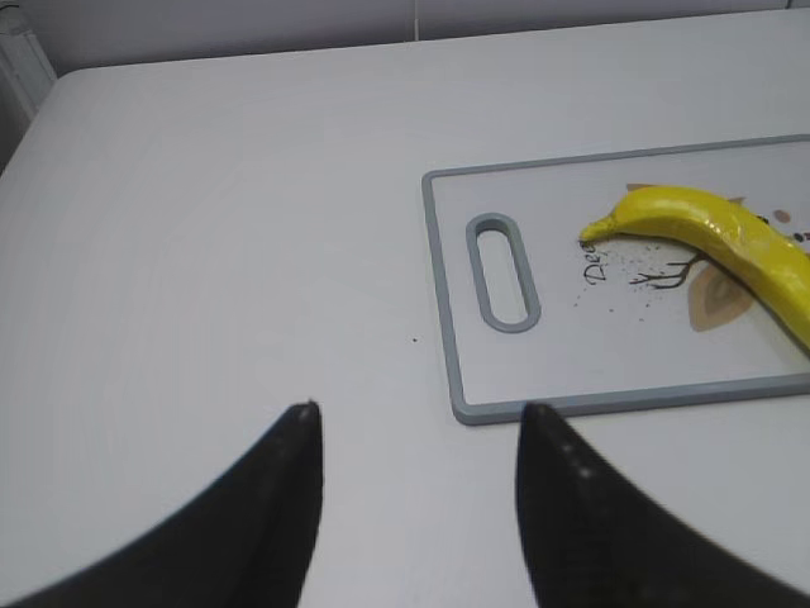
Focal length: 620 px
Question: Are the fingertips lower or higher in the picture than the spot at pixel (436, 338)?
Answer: Lower.

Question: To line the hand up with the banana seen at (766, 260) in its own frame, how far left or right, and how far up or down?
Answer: 8.7 inches right, 2.0 inches down.

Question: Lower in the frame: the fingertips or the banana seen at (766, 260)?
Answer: The fingertips.

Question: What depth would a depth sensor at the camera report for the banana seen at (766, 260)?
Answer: 15.5 inches.

